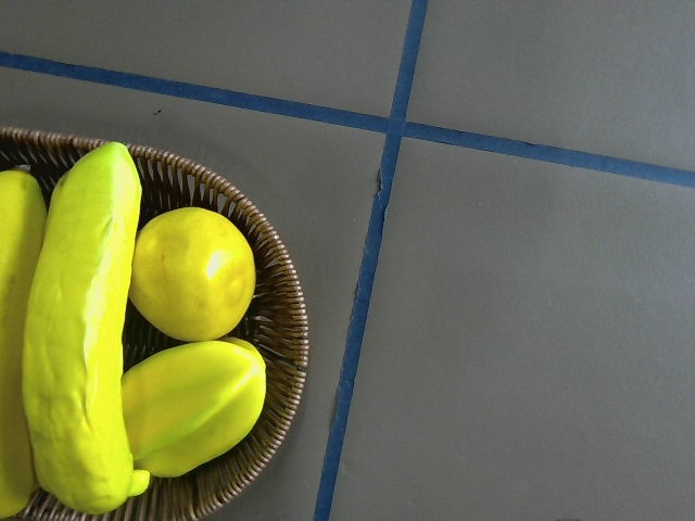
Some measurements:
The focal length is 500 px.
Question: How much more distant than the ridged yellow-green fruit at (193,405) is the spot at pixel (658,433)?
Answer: My estimate is 0.066 meters.

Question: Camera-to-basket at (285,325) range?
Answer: 0.302 meters, roughly.

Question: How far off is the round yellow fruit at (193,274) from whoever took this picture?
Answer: Approximately 0.254 meters.

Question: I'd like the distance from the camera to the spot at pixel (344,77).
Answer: Approximately 0.333 meters.

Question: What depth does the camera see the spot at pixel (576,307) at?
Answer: 0.329 meters from the camera.

